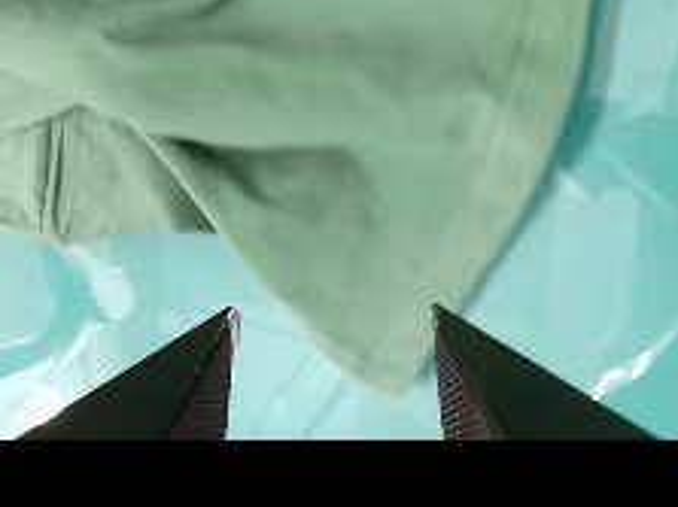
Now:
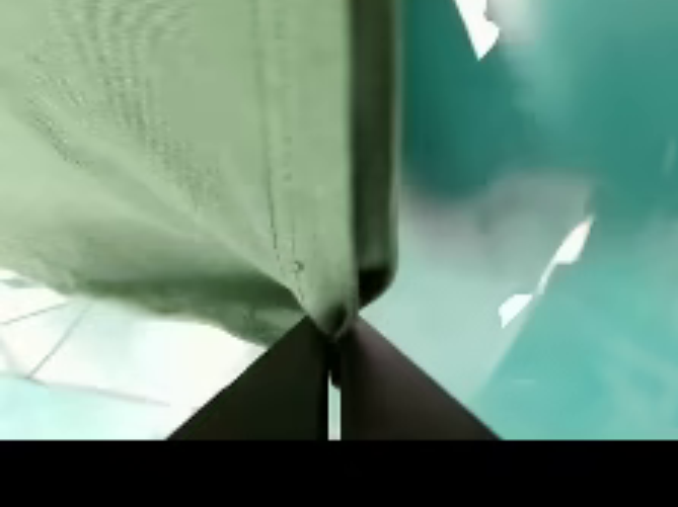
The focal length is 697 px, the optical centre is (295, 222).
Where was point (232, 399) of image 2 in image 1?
on the gripper
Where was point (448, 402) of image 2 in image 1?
on the gripper
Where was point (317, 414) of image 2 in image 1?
on the gripper
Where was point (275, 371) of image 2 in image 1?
on the gripper
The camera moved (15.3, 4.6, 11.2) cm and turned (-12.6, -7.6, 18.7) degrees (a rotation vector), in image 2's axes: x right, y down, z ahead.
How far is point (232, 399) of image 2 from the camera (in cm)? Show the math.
In image 1: it moves with the camera, so can't triangulate
Depth ≈ 11.7 cm
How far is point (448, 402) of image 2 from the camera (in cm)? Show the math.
In image 1: it moves with the camera, so can't triangulate
Depth ≈ 11.8 cm
